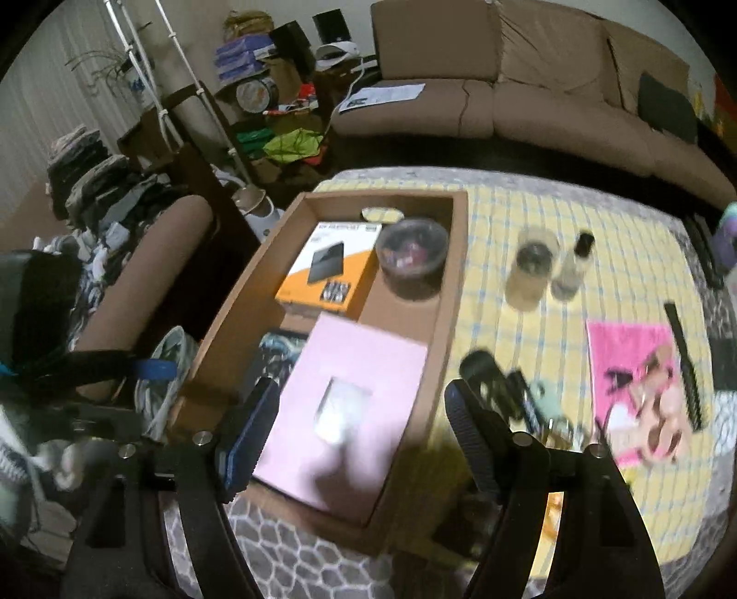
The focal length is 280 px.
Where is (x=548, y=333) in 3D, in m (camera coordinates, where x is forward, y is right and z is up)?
(0.267, 0.210, -0.031)

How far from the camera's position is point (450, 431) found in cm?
24.0

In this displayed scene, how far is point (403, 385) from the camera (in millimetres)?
237

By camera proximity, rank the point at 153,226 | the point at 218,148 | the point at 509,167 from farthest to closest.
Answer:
the point at 218,148 → the point at 509,167 → the point at 153,226

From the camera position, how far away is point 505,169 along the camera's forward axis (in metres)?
0.810

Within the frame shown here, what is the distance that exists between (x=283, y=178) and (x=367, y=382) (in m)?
1.422

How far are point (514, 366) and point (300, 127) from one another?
1.293m

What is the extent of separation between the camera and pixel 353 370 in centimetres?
25.6

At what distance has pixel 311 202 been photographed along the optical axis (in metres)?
0.379

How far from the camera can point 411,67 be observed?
1.017 metres

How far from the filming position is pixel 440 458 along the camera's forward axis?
0.228 meters

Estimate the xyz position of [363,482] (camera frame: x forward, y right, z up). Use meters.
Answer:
(0.193, 0.001, -0.140)

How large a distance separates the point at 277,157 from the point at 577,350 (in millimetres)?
1378

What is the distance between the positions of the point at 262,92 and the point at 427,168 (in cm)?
132.3

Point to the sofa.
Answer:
(529, 87)

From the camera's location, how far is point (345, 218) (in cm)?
39.0

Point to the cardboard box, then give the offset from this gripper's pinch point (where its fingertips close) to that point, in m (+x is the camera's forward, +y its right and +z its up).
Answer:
(449, 295), offset (0.094, 0.070, 0.045)

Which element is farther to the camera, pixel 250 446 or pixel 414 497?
pixel 414 497

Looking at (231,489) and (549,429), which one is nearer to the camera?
(231,489)
